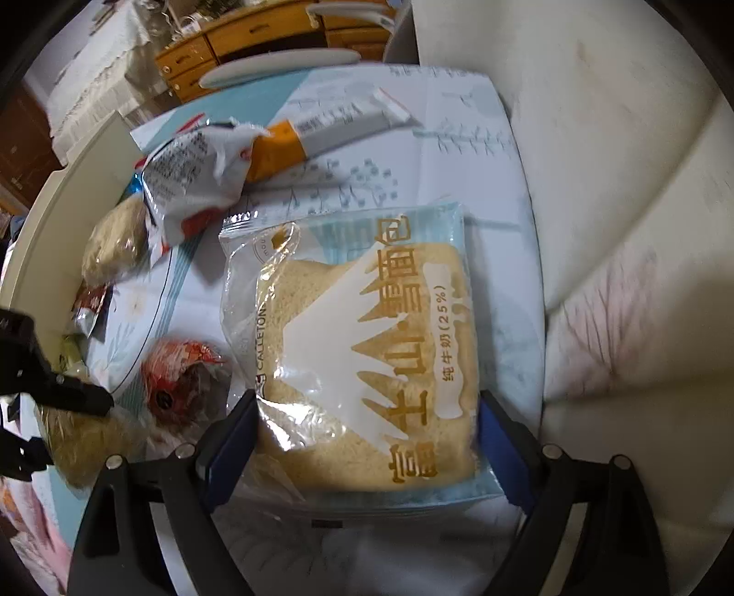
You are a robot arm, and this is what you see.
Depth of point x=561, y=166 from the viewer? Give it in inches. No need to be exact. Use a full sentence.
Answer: Relative to the camera, point x=561, y=166 sits at a depth of 4 inches.
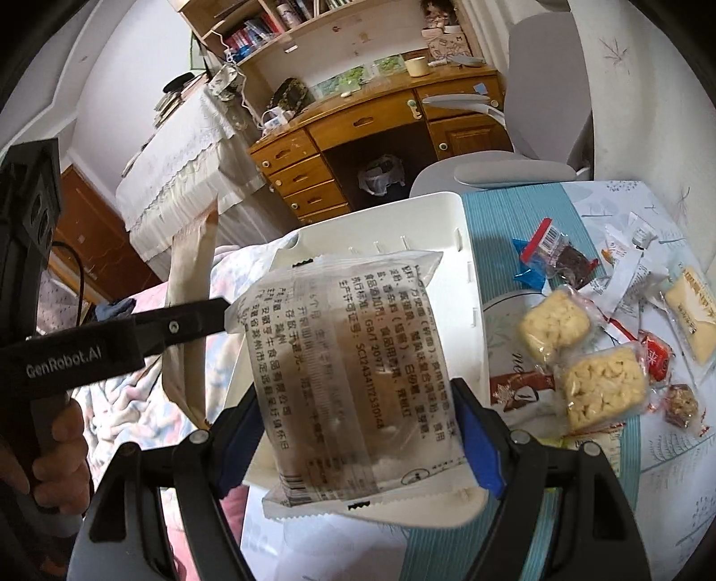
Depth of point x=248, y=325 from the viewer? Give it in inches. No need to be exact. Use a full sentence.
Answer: Relative to the camera, point x=248, y=325 sits at a depth of 4 inches.
